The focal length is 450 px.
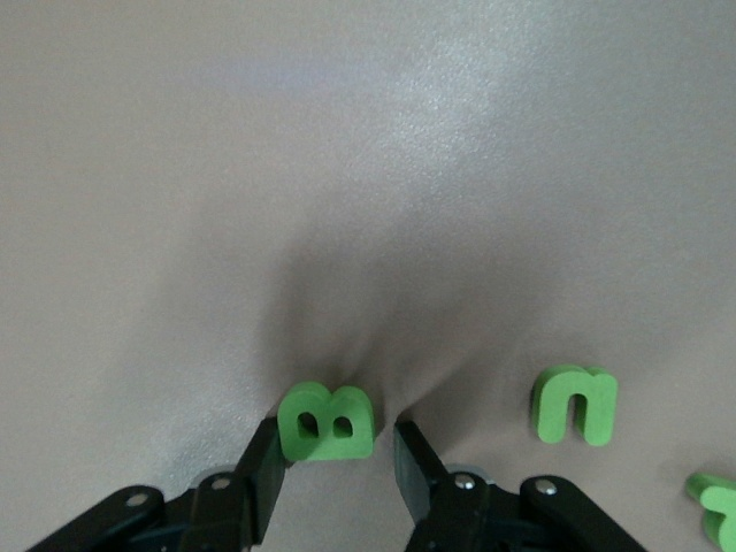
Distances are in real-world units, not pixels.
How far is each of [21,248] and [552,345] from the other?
182 mm

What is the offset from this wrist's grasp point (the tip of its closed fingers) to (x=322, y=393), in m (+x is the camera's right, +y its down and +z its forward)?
(-0.005, -0.021, -0.017)

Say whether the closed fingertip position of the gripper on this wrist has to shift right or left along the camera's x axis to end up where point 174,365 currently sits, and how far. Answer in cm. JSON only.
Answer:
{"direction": "left", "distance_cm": 5.7}

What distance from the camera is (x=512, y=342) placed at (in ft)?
0.474

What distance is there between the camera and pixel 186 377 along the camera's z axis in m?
0.154

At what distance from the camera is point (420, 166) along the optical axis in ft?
0.452

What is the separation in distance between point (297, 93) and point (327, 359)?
0.281ft

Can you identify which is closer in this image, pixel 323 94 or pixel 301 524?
pixel 323 94

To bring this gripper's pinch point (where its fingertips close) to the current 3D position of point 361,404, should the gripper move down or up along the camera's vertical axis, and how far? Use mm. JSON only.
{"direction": "up", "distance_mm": 19}

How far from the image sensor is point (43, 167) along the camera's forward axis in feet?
0.480

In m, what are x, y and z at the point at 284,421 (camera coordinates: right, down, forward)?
(-0.028, 0.047, 0.147)

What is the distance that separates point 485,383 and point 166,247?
11.5 cm

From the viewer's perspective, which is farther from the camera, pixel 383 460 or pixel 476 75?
pixel 383 460

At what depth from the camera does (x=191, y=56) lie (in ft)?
0.450

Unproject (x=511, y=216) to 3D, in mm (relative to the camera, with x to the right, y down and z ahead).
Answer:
(44, -19, 138)

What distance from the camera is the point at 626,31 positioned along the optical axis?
128 millimetres

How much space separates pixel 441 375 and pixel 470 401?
14 mm

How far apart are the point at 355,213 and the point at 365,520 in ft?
0.356

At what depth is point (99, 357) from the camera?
155mm

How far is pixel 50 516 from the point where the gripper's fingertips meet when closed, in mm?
115

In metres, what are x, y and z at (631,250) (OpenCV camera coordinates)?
(0.081, -0.009, 0.137)

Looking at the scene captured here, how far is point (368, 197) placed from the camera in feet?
0.460

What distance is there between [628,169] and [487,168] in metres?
0.042

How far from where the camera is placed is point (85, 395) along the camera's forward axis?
0.519 ft
